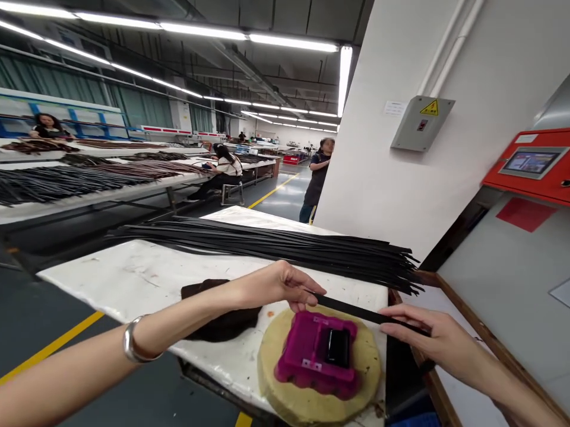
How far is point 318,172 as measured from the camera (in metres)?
2.209

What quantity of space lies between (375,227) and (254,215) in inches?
30.32

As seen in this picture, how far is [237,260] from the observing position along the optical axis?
56.2 centimetres

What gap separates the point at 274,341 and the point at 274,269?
0.183m

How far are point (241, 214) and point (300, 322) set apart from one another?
0.639 meters

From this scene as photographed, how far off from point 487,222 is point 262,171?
4.936 metres

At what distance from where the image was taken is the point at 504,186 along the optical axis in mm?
748

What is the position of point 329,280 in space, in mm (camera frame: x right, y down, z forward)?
(124, 246, 514)

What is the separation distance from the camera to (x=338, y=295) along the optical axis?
461 mm

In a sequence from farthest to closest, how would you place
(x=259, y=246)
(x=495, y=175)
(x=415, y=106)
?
1. (x=495, y=175)
2. (x=415, y=106)
3. (x=259, y=246)

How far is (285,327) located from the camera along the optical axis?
334 mm

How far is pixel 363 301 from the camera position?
0.445 meters

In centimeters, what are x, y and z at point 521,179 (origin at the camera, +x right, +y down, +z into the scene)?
(98.3, -18.7, 66.6)

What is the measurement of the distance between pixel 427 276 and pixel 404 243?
12.25 inches

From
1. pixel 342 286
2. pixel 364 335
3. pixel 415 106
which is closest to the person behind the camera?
pixel 364 335

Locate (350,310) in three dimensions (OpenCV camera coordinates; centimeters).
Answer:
(9.1, 17.6, 25.2)

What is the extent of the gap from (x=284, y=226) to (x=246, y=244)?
219 mm

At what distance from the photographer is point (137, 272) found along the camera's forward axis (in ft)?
1.689

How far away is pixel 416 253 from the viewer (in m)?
1.184

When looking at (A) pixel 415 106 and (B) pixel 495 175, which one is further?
(B) pixel 495 175

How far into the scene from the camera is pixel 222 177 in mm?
2902

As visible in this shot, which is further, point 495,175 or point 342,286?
point 495,175
